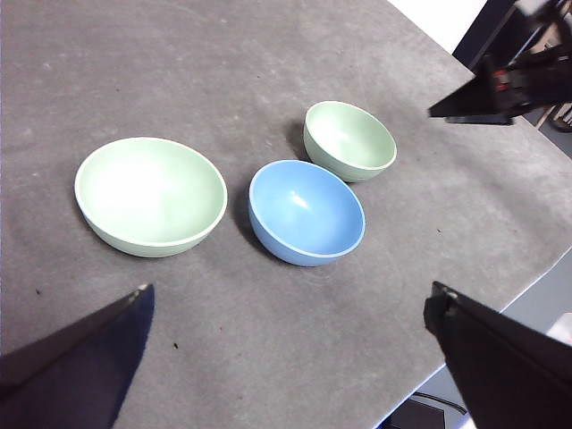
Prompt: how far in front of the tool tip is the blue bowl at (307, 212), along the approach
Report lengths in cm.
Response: Approx. 36.2 cm.

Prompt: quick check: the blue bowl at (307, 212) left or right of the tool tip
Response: Right, no doubt.

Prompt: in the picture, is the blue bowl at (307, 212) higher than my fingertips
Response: Yes.

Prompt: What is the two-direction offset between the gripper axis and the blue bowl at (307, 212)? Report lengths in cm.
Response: You'd move 1.8 cm to the right and 10.2 cm down.

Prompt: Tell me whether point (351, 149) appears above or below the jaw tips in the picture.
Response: Point (351, 149) appears above the jaw tips in the picture.

